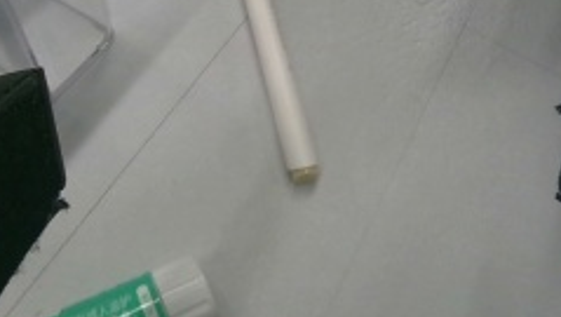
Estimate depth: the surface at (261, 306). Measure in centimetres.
17.9 centimetres
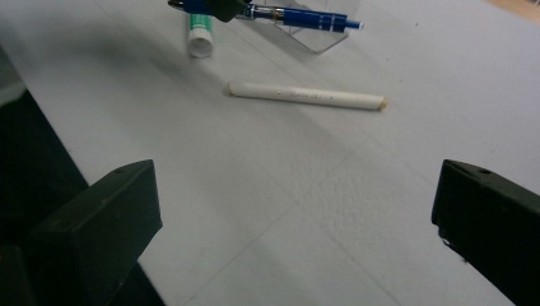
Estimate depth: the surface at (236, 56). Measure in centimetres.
28.8 centimetres
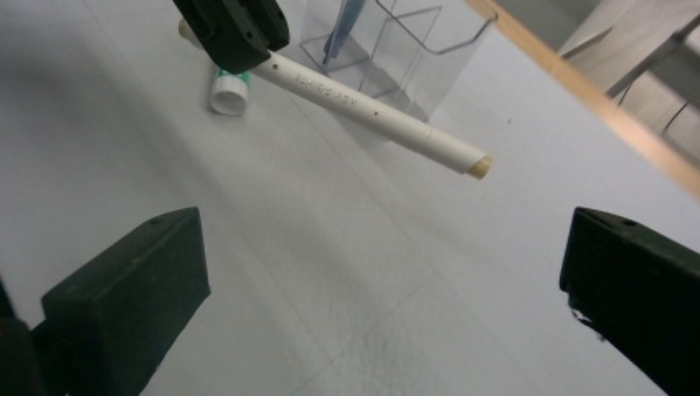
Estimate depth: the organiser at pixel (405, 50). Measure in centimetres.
22.9 centimetres
